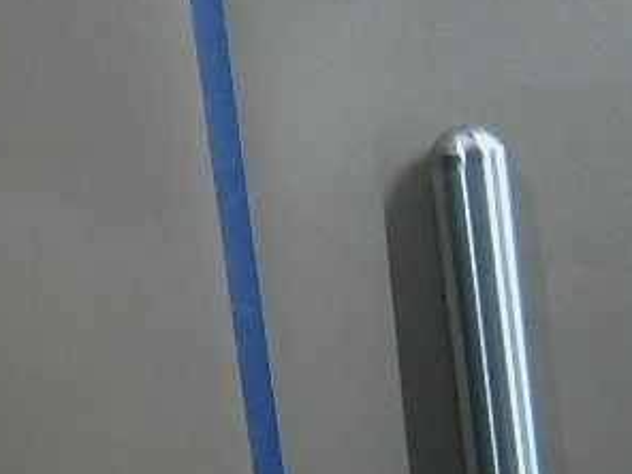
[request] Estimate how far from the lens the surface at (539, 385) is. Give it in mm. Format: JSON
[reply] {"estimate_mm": 333}
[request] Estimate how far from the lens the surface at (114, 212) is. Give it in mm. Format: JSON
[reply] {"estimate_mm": 309}
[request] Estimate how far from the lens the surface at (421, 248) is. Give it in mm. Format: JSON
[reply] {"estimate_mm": 325}
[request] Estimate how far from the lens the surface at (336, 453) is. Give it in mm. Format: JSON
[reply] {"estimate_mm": 324}
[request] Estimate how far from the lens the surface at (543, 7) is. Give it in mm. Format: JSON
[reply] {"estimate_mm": 328}
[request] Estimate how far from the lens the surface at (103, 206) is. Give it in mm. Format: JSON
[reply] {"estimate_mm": 308}
